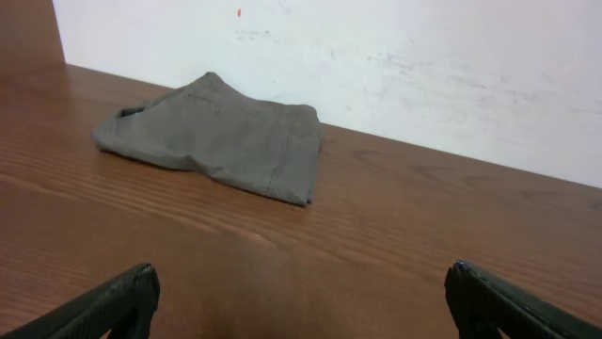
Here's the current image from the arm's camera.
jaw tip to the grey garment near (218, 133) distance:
34.7 centimetres
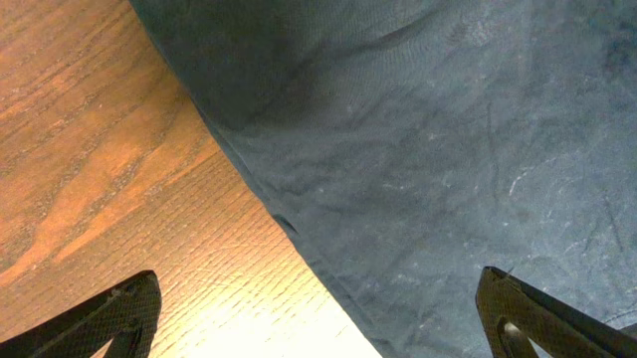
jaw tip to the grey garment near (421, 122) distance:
15.2 centimetres
